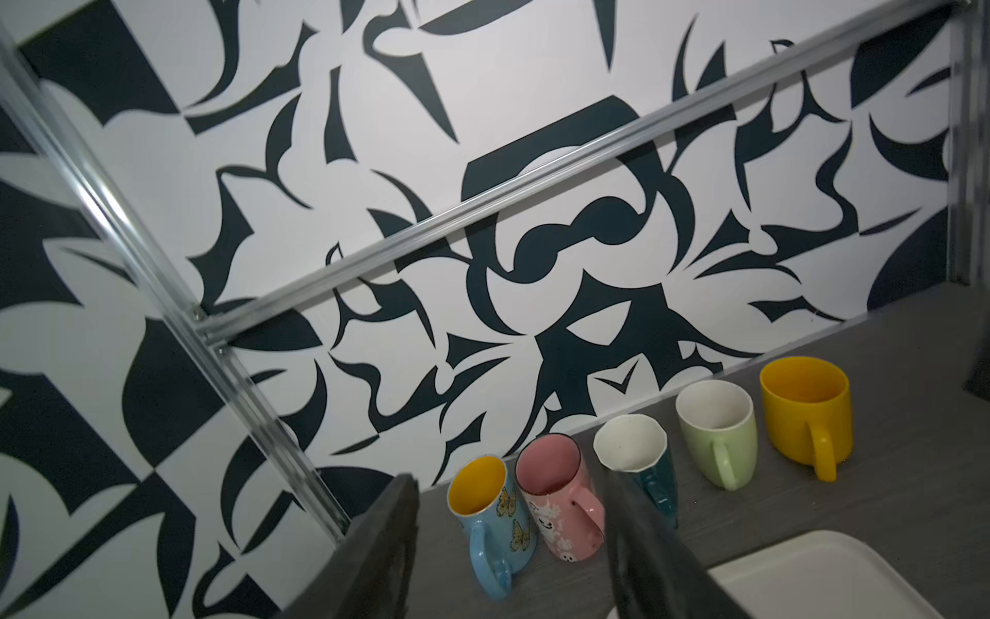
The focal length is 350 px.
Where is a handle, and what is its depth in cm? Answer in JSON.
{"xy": [820, 435], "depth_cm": 36.2}
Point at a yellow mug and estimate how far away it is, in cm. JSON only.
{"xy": [806, 388], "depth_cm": 43.2}
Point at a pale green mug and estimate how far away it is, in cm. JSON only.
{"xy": [713, 405], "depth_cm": 44.7}
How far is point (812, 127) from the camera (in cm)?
52.7
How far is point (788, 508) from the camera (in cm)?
38.9
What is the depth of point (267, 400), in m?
0.607
